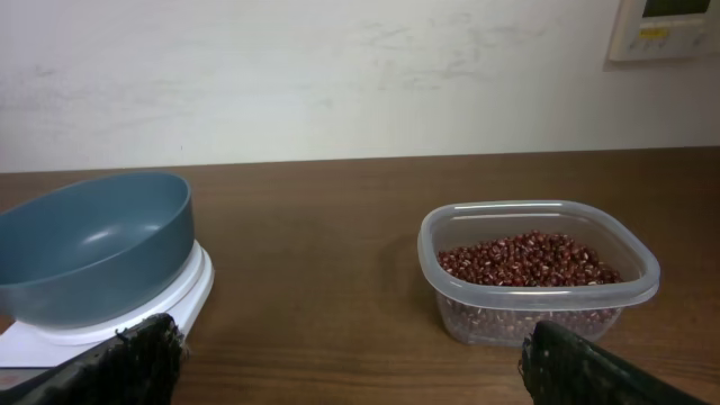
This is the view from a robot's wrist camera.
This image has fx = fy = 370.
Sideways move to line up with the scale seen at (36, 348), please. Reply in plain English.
Roughly 251 millimetres to the left for the scale seen at (36, 348).
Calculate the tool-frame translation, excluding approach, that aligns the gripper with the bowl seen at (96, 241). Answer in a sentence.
To line the gripper up with the bowl seen at (96, 241) in its own frame, it should move 264 millimetres to the left and 117 millimetres down.
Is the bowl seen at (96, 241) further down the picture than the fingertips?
No.
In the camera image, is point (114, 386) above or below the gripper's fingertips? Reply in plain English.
Point (114, 386) appears below the gripper's fingertips in the camera image.
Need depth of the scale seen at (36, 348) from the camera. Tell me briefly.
Roughly 283 millimetres.
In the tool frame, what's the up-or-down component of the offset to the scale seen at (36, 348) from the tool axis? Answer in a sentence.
It's 151 millimetres down.
